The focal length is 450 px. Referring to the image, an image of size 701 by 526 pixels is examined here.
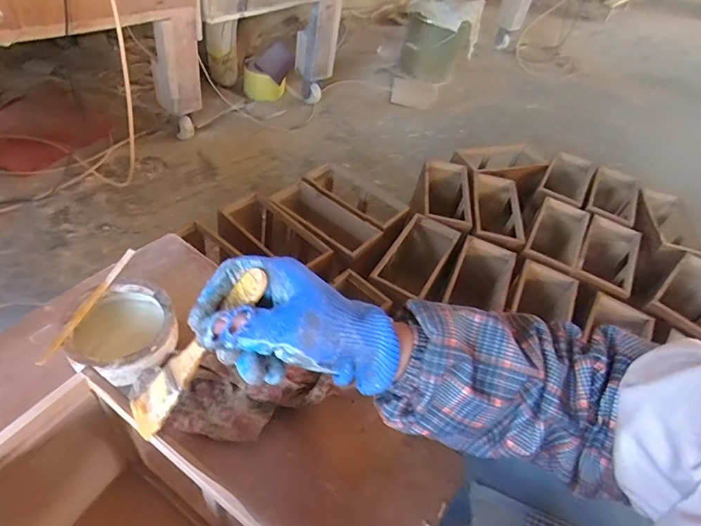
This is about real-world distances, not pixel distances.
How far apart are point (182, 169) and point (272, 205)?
1.826 ft

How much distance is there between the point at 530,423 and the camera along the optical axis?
34.5cm

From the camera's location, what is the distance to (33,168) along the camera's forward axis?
1357 mm

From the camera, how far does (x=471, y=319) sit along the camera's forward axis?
1.135ft

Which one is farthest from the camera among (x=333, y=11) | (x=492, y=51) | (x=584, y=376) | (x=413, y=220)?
(x=492, y=51)

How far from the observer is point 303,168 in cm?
158.3

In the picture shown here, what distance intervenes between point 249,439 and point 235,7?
50.41 inches

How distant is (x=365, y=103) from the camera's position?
190.1 cm

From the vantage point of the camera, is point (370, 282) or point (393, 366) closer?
point (393, 366)

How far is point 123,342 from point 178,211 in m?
0.902

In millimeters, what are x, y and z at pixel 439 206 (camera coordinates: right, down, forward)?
(272, -174, 1413)

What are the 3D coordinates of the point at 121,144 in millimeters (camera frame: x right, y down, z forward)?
(-774, -398, 1445)

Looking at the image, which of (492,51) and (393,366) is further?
(492,51)

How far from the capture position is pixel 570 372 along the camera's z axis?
13.82 inches

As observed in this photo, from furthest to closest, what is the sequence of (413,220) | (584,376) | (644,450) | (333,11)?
(333,11)
(413,220)
(584,376)
(644,450)

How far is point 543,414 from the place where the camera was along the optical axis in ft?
1.115

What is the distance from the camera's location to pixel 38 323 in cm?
58.8

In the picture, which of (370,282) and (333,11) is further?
(333,11)

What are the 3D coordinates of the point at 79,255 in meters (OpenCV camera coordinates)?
(-0.745, -0.020, 1.169)

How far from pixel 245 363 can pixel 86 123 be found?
159.4 cm

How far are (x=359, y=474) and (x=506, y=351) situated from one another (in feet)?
0.928

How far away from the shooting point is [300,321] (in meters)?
0.299

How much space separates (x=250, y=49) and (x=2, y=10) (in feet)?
4.126
